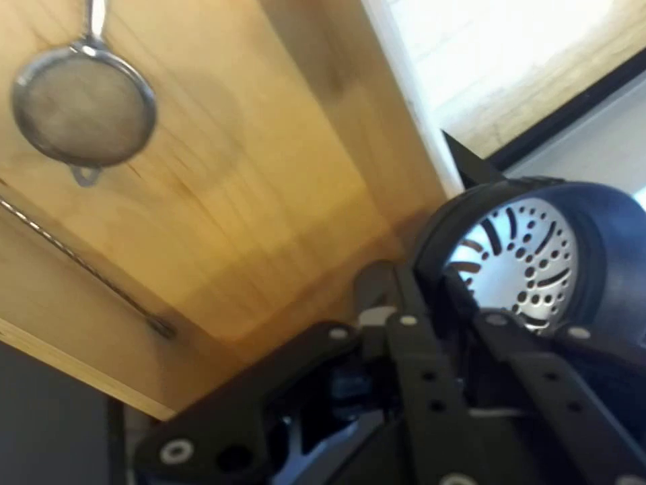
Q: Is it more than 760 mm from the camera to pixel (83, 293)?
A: No.
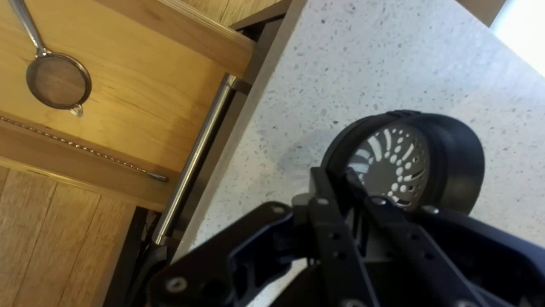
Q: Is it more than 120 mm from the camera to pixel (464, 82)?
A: Yes.
